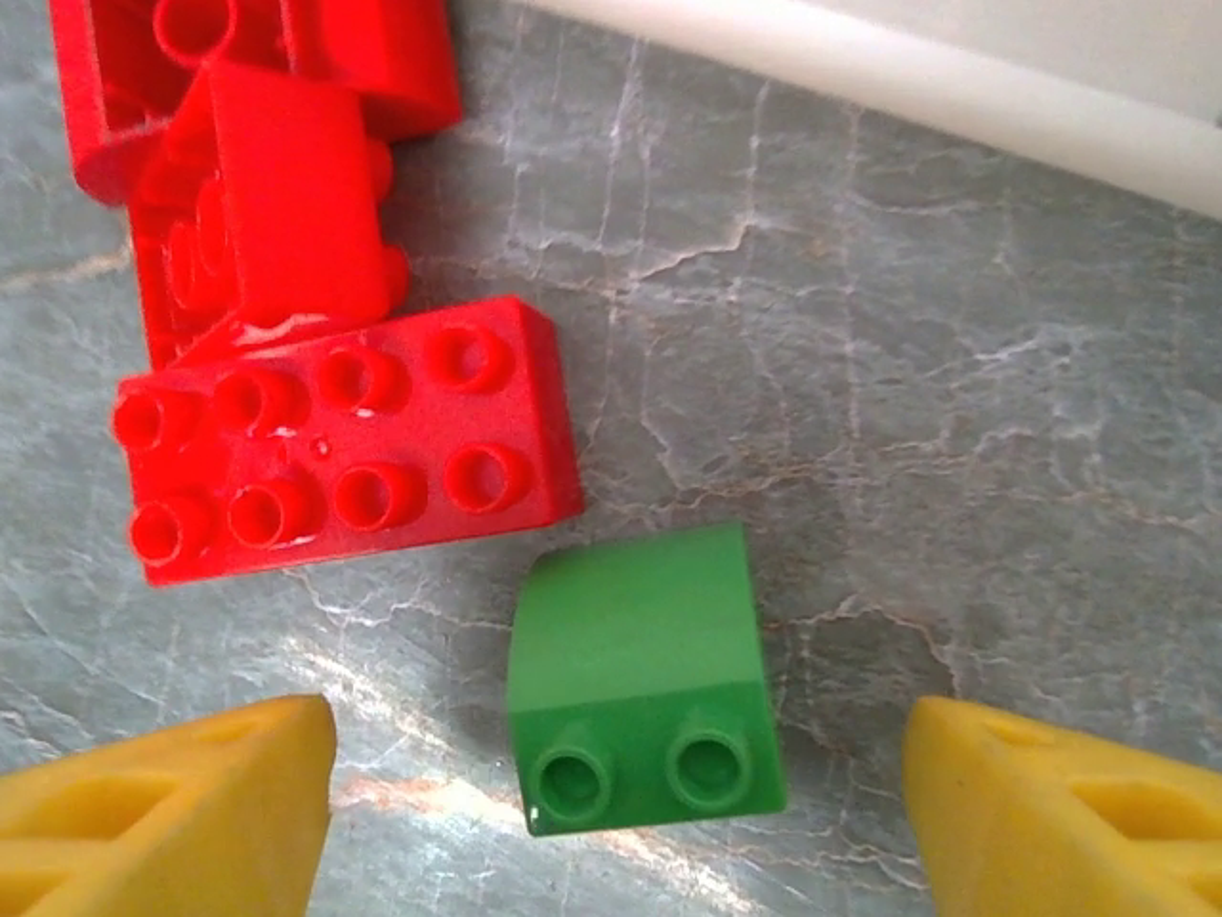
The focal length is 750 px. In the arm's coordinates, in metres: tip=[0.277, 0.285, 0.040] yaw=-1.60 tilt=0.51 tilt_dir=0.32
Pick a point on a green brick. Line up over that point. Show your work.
Green brick: pixel (640, 679)
Where the gripper would land: (621, 733)
Gap right in the picture ~ 0.003 m
Gap up in the picture ~ 0.008 m
Picture right, in the arm's axes = (cos(yaw), sin(yaw)) = (cos(-1.60), sin(-1.60)) = (-0.029, -1.000)
Picture up, in the arm's axes = (-sin(yaw), cos(yaw)) = (1.000, -0.029)
Move = gap right * picture right + gap up * picture up = 0.003 * (-0.029, -1.000) + 0.008 * (1.000, -0.029) = (0.008, -0.003) m
Target = tip + move = (0.277, 0.285) + (0.008, -0.003) = (0.285, 0.282) m
Length of the move = sqrt(0.008**2 + (-0.003)**2) = 0.009 m
Lined up before the move (within 0.02 m)? 0.009 < 0.02, so yes
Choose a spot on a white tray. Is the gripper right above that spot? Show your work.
White tray: pixel (955, 98)
Where the gripper would land: (621, 733)
Gap right in the picture ~ 0.039 m
Gap up in the picture ~ 0.074 m
Picture right, in the arm's axes = (cos(yaw), sin(yaw)) = (cos(-1.60), sin(-1.60)) = (-0.029, -1.000)
Picture up, in the arm's axes = (-sin(yaw), cos(yaw)) = (1.000, -0.029)
Move = gap right * picture right + gap up * picture up = 0.039 * (-0.029, -1.000) + 0.074 * (1.000, -0.029) = (0.073, -0.041) m
Target = tip + move = (0.277, 0.285) + (0.073, -0.041) = (0.350, 0.244) m
Length of the move = sqrt(0.073**2 + (-0.041)**2) = 0.084 m
Lined up (within 0.02 m)? 0.084 >= 0.02, so no
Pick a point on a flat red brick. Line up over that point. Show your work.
Flat red brick: pixel (346, 459)
Where the gripper would land: (621, 733)
Gap right in the picture ~ -0.040 m
Gap up in the picture ~ 0.035 m
Picture right, in the arm's axes = (cos(yaw), sin(yaw)) = (cos(-1.60), sin(-1.60)) = (-0.029, -1.000)
Picture up, in the arm's axes = (-sin(yaw), cos(yaw)) = (1.000, -0.029)
Move = gap right * picture right + gap up * picture up = -0.040 * (-0.029, -1.000) + 0.035 * (1.000, -0.029) = (0.036, 0.039) m
Target = tip + move = (0.277, 0.285) + (0.036, 0.039) = (0.313, 0.324) m
Length of the move = sqrt(0.036**2 + 0.039**2) = 0.053 m
Lined up before the move (within 0.02 m)? 0.053 >= 0.02, so no
